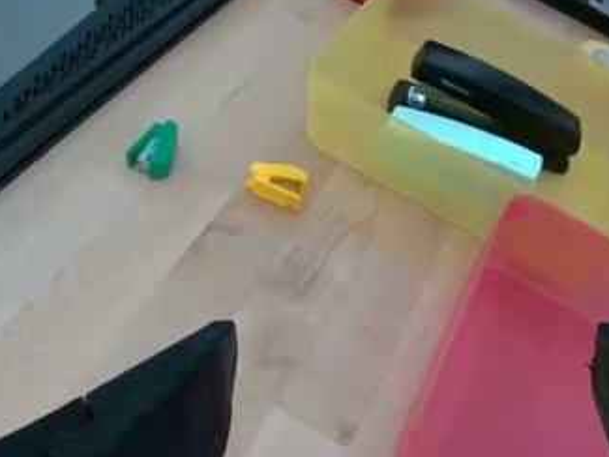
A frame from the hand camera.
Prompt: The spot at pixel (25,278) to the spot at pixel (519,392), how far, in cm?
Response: I'd say 29.9 cm.

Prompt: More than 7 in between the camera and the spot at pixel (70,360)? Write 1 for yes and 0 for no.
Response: 1

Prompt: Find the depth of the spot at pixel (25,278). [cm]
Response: Its depth is about 34.9 cm.

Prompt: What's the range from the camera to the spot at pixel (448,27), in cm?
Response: I'd estimate 52.2 cm.

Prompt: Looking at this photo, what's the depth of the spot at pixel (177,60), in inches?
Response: Its depth is about 18.5 in.

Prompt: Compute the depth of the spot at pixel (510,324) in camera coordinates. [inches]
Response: About 15.6 in.

